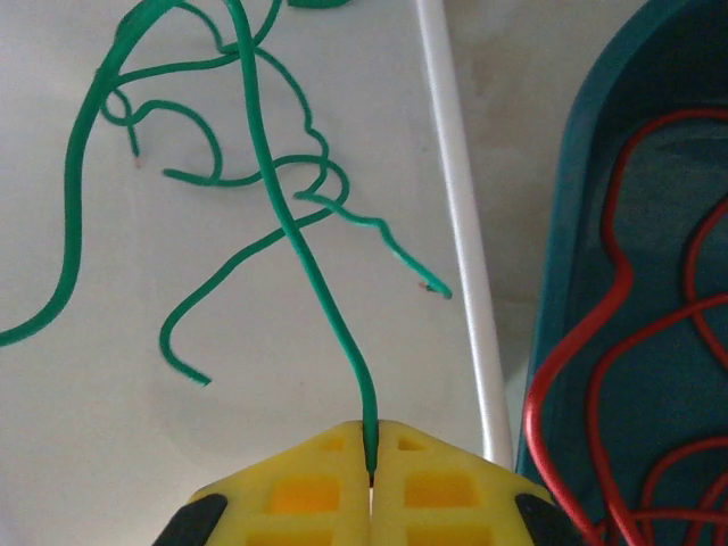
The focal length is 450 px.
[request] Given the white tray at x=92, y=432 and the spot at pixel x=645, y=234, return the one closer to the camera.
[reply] The spot at pixel x=645, y=234
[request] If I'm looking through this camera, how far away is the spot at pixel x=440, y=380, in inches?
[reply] Approx. 6.5 inches
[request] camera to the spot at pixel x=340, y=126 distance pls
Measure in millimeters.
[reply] Approx. 175 millimeters
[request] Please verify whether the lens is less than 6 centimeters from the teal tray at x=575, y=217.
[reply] No
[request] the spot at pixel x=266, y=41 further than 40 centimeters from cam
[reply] No
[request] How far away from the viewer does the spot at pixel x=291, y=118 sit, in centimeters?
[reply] Approx. 18.0 centimeters
